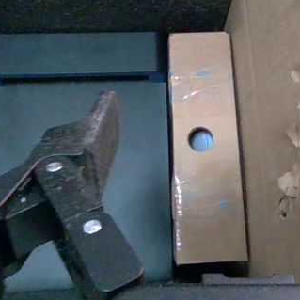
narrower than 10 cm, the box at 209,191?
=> yes
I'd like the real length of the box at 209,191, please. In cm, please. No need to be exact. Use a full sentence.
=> The maximum extent of the box at 209,191 is roughly 18 cm.
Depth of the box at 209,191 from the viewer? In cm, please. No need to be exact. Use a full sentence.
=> The range from the camera to the box at 209,191 is 31 cm.
